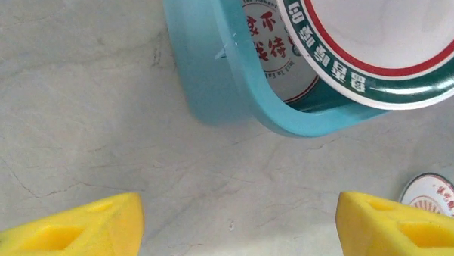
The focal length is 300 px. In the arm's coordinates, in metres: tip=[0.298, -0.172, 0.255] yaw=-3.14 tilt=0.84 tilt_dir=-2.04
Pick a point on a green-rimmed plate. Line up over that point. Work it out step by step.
Green-rimmed plate: at (378, 4)
Spot straight below the gripper: (132, 189)
Gap right in the image: about 0.118 m
Gap up in the image: about 0.122 m
Image right, in the arm's axes = (cos(yaw), sin(yaw)) = (cos(-3.14), sin(-3.14)) = (-1.000, -0.002)
Image up, in the arm's axes = (-sin(yaw), cos(yaw)) = (0.002, -1.000)
Move = gap right * image right + gap up * image up = 0.118 * (-1.000, -0.002) + 0.122 * (0.002, -1.000) = (-0.118, -0.122) m
New position = tip + move = (0.298, -0.172) + (-0.118, -0.122) = (0.180, -0.294) m
Distance to move = sqrt((-0.118)^2 + (-0.122)^2) = 0.170 m
Lined up before the move (within 0.02 m)? 0.170 >= 0.02, so no
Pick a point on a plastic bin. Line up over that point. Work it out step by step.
Plastic bin: at (200, 57)
Spot straight below the gripper: (132, 189)
Gap right in the image: about 0.034 m
Gap up in the image: about 0.112 m
Image right, in the arm's axes = (cos(yaw), sin(yaw)) = (cos(-3.14), sin(-3.14)) = (-1.000, -0.002)
Image up, in the arm's axes = (-sin(yaw), cos(yaw)) = (0.002, -1.000)
Move = gap right * image right + gap up * image up = 0.034 * (-1.000, -0.002) + 0.112 * (0.002, -1.000) = (-0.034, -0.112) m
New position = tip + move = (0.298, -0.172) + (-0.034, -0.112) = (0.264, -0.284) m
Distance to move = sqrt((-0.034)^2 + (-0.112)^2) = 0.117 m
Lined up before the move (within 0.02 m)? 0.117 >= 0.02, so no
